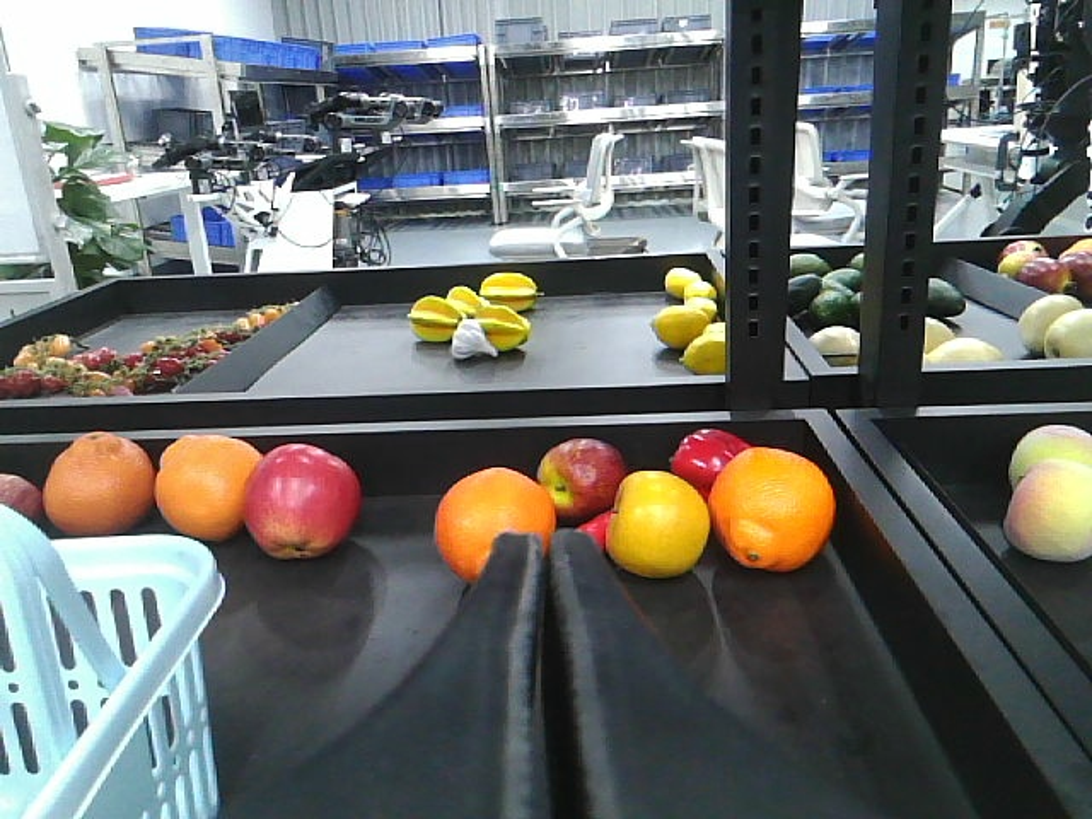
After mirroring the image horizontally, which of the two has the larger x coordinate, the dark red apple or the orange at <772, 499>?
a) the dark red apple
b) the orange
=> a
If a curtain were drawn across the photo starting from the right edge, would the basket at <104, 734> be hidden before the centre is?
a) yes
b) no
=> b
Suppose the dark red apple stays put and the orange at <772, 499> gets nudged away from it. Seen from the camera, does the orange at <772, 499> slide right or left?
a) right
b) left
=> a
